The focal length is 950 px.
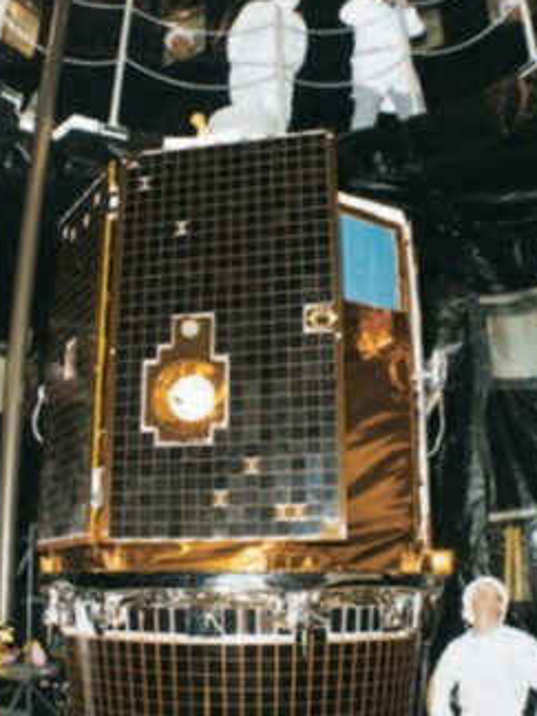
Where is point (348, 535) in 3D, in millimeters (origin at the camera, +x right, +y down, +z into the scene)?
(243, 541, 2874)

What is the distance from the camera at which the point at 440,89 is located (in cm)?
525

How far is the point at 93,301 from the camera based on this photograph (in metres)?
3.35

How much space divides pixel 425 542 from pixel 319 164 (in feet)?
4.35

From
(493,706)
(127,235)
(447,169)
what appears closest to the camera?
(127,235)

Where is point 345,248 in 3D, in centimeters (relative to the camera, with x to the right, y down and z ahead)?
(26, -37, 320)

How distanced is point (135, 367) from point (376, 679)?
1261 millimetres

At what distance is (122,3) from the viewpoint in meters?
5.31

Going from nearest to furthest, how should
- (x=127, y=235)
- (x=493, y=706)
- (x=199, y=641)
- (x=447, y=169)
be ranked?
(x=199, y=641) < (x=127, y=235) < (x=493, y=706) < (x=447, y=169)

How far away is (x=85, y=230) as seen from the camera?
140 inches

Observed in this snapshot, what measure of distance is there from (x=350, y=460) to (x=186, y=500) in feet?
1.72

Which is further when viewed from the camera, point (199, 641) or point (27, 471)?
point (27, 471)

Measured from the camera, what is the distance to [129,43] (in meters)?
5.46

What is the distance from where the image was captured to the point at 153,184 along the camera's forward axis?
11.1ft

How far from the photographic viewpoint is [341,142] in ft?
17.2

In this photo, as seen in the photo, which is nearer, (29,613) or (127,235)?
(127,235)

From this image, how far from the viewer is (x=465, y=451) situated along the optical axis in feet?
17.9

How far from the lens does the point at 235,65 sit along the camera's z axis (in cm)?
527

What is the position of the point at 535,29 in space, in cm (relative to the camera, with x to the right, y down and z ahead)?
(141, -173, 494)

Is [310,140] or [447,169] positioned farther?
[447,169]

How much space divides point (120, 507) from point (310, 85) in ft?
10.3

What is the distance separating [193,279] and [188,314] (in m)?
0.13

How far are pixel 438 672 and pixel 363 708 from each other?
5.97 ft
